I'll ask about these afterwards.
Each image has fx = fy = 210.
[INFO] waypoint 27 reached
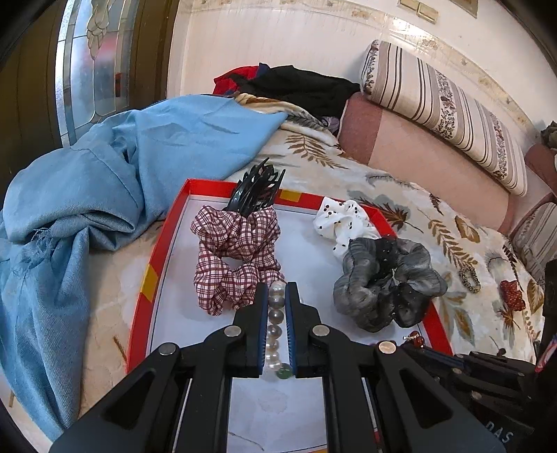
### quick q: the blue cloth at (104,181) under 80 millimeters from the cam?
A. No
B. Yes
A

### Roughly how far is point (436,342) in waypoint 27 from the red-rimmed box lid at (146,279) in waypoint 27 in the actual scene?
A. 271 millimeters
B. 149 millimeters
A

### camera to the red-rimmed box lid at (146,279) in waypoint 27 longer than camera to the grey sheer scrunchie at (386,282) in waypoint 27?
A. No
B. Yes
A

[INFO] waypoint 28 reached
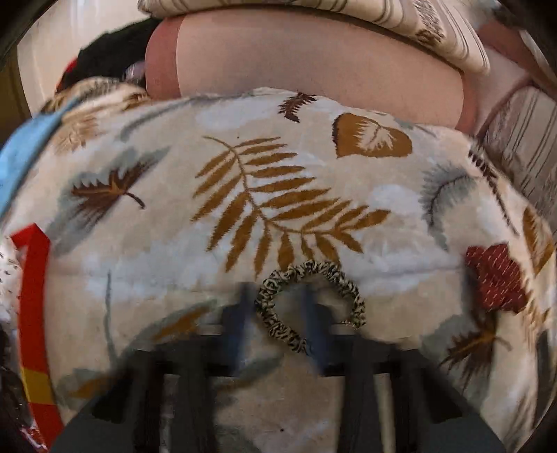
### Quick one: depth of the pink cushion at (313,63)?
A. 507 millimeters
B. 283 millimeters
B

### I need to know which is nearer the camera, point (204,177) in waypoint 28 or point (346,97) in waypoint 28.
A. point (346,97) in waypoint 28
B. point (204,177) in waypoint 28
B

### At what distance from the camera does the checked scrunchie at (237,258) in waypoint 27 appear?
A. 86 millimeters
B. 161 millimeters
B

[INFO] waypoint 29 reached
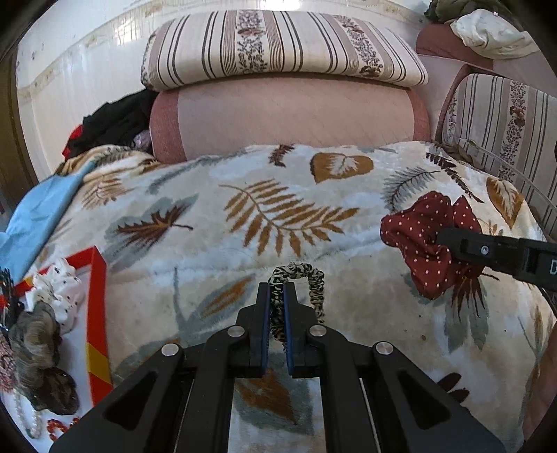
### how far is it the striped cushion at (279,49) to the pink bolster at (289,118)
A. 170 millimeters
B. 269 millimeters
A

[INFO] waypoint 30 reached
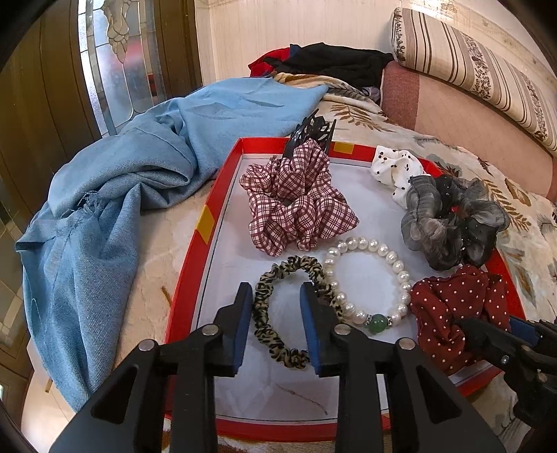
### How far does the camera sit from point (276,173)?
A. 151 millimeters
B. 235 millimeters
A

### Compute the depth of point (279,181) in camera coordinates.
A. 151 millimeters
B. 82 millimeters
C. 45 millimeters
A

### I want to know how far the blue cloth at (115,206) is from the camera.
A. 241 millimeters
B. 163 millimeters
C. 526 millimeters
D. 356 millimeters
B

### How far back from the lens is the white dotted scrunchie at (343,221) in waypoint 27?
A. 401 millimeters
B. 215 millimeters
B

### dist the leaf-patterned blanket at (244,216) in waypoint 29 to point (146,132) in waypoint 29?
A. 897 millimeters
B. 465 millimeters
B

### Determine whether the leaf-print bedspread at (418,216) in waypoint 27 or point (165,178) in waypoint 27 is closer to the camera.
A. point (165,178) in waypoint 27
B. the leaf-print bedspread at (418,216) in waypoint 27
A

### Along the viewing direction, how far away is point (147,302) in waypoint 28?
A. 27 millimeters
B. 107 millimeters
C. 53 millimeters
B

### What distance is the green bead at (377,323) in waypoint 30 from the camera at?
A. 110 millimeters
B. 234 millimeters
A

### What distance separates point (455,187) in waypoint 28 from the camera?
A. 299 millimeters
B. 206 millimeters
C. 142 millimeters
B

